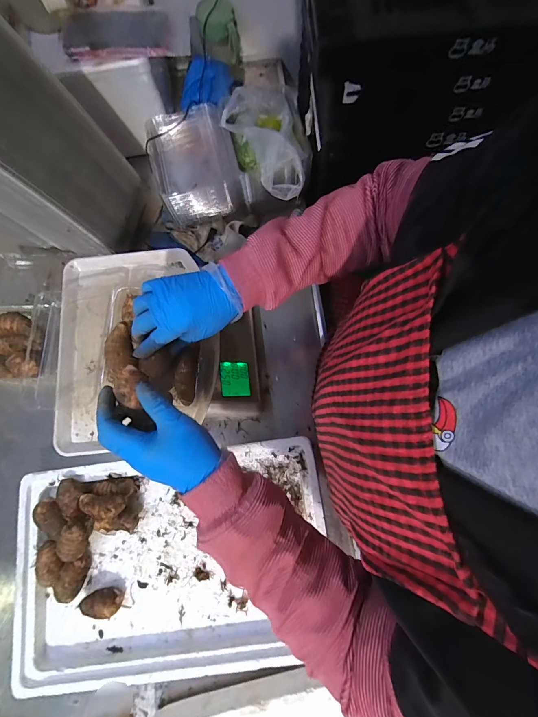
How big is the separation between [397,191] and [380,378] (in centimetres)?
21.6

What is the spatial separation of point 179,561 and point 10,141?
629 mm

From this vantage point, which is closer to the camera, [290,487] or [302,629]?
[302,629]

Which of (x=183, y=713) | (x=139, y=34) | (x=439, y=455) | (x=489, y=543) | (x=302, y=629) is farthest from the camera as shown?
(x=139, y=34)

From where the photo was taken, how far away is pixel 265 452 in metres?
0.52

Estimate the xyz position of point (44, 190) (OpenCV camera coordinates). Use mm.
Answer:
(-320, -240, 462)

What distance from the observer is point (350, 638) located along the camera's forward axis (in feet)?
0.91

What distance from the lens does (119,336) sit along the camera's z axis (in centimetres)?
41.2

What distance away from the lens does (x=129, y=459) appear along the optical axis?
0.963 feet

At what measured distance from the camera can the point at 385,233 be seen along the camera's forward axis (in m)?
0.36

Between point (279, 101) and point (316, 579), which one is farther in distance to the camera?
point (279, 101)

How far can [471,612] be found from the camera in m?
0.17

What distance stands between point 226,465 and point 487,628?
0.20 meters

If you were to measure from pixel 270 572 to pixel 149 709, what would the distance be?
43.1cm

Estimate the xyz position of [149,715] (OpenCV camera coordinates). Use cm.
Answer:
(-17.8, 53.0, 48.1)

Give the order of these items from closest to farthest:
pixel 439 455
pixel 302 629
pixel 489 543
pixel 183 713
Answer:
pixel 489 543 → pixel 439 455 → pixel 302 629 → pixel 183 713

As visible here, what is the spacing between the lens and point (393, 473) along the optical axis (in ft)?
0.72

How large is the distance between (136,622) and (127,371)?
43.7cm

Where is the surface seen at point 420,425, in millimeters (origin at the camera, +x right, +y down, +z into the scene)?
(97, 43, 206)

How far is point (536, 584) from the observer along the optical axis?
0.505ft

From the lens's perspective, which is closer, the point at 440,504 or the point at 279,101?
the point at 440,504

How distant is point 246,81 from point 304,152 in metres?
0.43

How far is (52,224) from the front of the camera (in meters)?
0.52
